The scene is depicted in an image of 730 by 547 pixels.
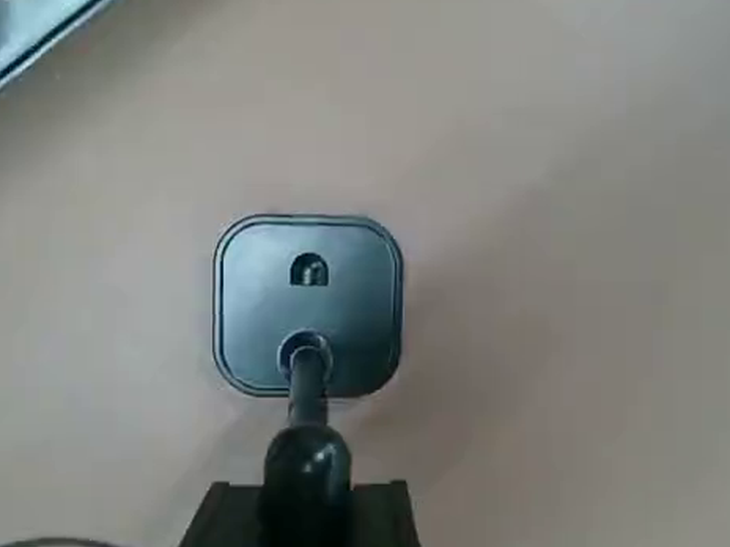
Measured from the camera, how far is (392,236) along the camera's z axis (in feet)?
1.397

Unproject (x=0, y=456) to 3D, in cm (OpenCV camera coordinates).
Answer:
(-24.8, 12.4, 39.6)

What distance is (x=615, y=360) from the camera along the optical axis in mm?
440

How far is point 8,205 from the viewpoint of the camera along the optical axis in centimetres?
40.1

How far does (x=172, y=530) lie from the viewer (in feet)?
1.331

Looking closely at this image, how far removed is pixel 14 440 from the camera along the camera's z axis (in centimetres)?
39.7

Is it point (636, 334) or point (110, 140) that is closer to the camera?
point (110, 140)

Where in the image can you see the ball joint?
(307, 473)

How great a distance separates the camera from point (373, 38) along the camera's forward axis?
1.406 feet

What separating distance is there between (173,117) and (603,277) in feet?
1.047

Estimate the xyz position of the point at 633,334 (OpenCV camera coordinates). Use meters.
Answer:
(0.194, 0.044, 0.442)

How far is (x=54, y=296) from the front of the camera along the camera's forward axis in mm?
403

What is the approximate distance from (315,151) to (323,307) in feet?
0.353

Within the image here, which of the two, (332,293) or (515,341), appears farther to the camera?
(515,341)

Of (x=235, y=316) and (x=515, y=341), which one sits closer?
(x=235, y=316)

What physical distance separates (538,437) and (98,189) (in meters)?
0.352

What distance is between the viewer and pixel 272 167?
1.377 ft

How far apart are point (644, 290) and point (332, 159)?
242mm
